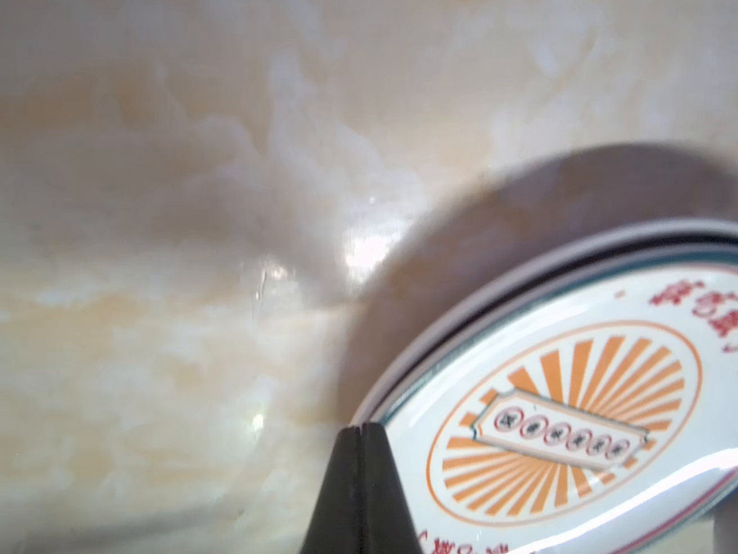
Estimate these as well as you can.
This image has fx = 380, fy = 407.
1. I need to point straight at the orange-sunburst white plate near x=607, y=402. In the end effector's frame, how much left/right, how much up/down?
You'd move 9.9 cm to the right and 3.1 cm down.
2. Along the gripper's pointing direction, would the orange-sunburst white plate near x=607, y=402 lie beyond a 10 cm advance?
no
